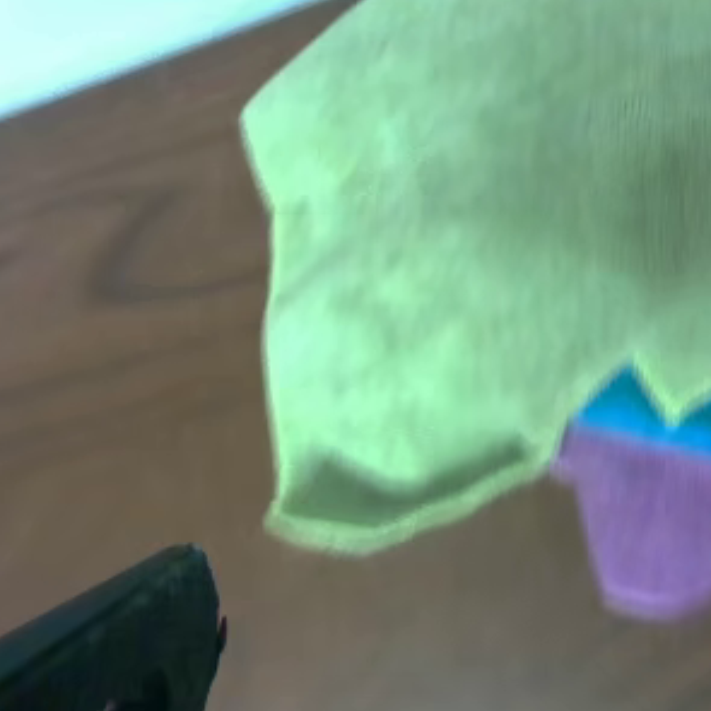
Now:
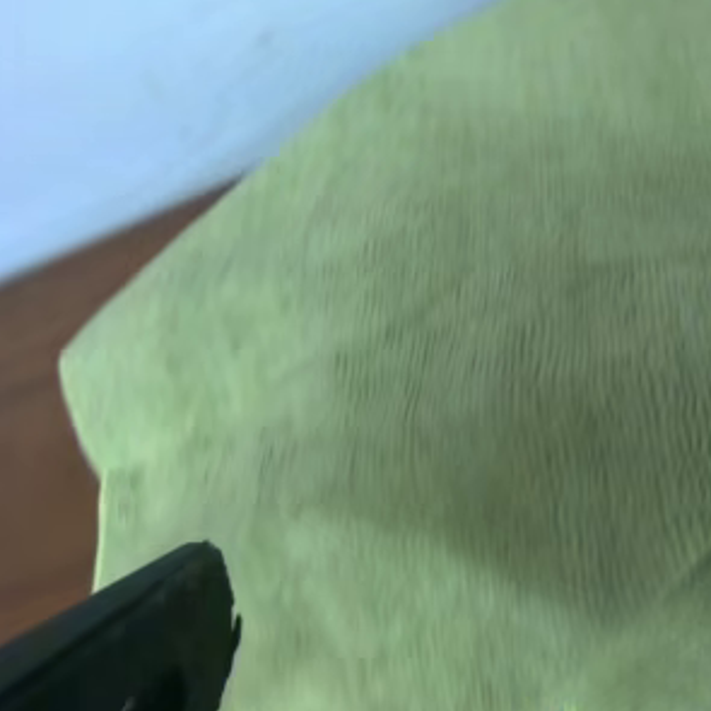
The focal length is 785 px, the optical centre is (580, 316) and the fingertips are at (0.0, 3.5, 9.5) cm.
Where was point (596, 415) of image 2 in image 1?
[678, 155]
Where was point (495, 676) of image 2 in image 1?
[592, 326]
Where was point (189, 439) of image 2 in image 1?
[348, 179]
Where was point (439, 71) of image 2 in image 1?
out of view
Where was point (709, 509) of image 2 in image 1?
out of view
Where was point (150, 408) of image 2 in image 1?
[318, 154]
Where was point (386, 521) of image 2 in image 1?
[521, 220]
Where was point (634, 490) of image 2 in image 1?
[701, 204]
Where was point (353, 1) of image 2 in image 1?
out of view
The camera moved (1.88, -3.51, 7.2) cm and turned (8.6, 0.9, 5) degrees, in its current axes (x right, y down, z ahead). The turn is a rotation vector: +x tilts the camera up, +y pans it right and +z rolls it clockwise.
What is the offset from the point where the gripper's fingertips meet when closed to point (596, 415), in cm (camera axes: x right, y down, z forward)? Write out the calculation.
Same point in image 1: (678, 155)
Lens distortion: small
With the camera's turn undone = (678, 155) rotated by (-8.6, -0.9, -5) degrees = (655, 268)
Disparity in y = 268 - 415 = -147 px
Pixels from centre = 268 - 316 = -48 px
Depth = (focal length * move down - pixels from centre * move ahead) / disparity = (785 * (-3.51) - (-48) * 7.2) / (-147) = (-2755.35 - (-345.6)) / (-147) = -2409.75 / (-147) = 16.4 cm
Right of the camera = (x - centre x) * depth / focal length = (596 - 580) * 16.4 / 785 = 0.3 cm
Down from the camera = (y - centre y) * depth / focal length = (415 - 316) * 16.4 / 785 = 2.1 cm
From the fingertips = (right, down, depth) - fingertips = (0.3, 2.1, 16.4) - (0.0, 3.5, 9.5) = (0.3, -1.4, 6.9) cm
Between the fingers? no
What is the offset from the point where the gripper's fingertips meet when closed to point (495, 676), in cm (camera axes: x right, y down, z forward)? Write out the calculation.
Same point in image 1: (592, 326)
Lens distortion: small
With the camera's turn undone = (592, 326) rotated by (-8.6, -0.9, -5) degrees = (586, 444)
Disparity in y = 444 - 676 = -232 px
Pixels from centre = 444 - 316 = 128 px
Depth = (focal length * move down - pixels from centre * move ahead) / disparity = (785 * (-3.51) - 128 * 7.2) / (-232) = (-2755.35 - 921.6) / (-232) = -3676.95 / (-232) = 15.8 cm
Right of the camera = (x - centre x) * depth / focal length = (495 - 580) * 15.8 / 785 = -1.7 cm
Down from the camera = (y - centre y) * depth / focal length = (676 - 316) * 15.8 / 785 = 7.2 cm
From the fingertips = (right, down, depth) - fingertips = (-1.7, 7.2, 15.8) - (0.0, 3.5, 9.5) = (-1.7, 3.7, 6.3) cm
Between the fingers? no
